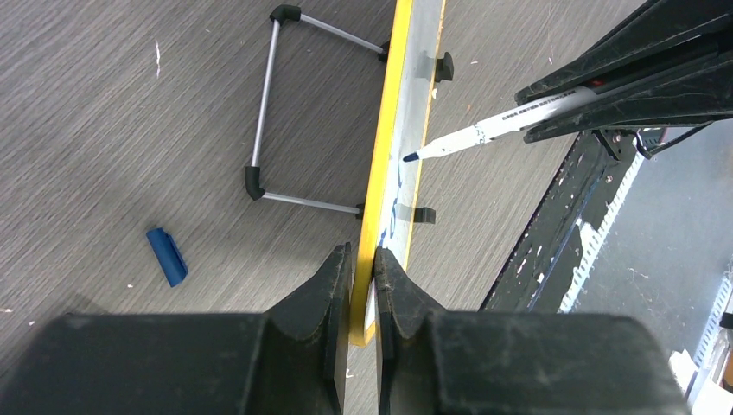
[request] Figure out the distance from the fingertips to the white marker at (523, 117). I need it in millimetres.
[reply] 89
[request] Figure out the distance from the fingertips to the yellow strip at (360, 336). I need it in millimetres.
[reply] 33
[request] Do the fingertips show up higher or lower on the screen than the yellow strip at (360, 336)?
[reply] higher
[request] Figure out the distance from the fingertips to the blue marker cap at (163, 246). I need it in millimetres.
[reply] 176
